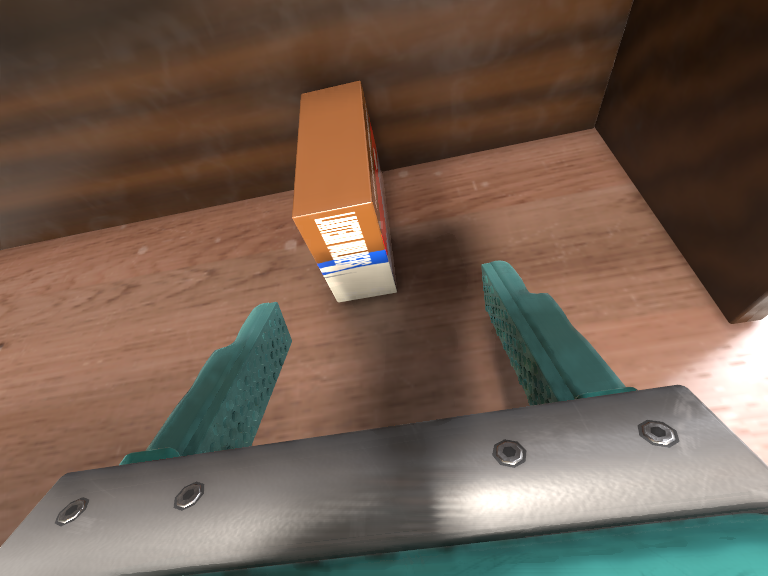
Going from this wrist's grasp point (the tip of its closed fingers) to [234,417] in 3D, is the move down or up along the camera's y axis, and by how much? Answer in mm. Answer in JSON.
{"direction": "down", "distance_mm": 29}

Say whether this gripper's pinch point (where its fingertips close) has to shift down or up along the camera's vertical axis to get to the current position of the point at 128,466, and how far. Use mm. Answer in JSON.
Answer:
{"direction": "down", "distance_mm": 26}

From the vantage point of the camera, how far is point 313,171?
0.247m

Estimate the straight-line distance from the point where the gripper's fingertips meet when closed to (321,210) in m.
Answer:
0.097

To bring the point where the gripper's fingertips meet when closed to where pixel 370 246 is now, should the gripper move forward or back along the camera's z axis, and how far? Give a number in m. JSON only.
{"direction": "forward", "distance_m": 0.102}

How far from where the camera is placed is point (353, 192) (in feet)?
0.751

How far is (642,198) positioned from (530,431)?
33.1 cm

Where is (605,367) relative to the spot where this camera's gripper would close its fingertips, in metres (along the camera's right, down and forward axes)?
(0.050, 0.011, -0.069)

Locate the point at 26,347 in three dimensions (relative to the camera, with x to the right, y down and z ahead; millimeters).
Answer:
(-324, 54, 343)

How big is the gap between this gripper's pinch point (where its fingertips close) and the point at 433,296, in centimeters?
14.9

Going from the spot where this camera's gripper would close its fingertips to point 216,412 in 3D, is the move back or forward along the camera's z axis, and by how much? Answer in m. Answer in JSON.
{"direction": "back", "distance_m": 0.054}

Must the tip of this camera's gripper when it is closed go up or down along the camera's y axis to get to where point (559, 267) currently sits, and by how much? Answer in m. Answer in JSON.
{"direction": "up", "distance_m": 0.022}

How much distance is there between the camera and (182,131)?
33.2 centimetres

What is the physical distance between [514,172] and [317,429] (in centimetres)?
28.1

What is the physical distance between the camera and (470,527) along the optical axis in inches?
1.87

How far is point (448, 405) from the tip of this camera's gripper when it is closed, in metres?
0.126

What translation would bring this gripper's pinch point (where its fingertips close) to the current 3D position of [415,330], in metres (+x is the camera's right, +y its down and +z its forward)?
(0.024, 0.025, 0.130)

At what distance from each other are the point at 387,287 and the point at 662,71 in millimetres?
244

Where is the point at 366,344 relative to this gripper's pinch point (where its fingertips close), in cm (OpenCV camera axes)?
(-1.2, 3.6, 13.1)

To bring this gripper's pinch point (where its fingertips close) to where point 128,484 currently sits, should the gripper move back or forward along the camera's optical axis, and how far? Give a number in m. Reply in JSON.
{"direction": "back", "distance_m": 0.087}
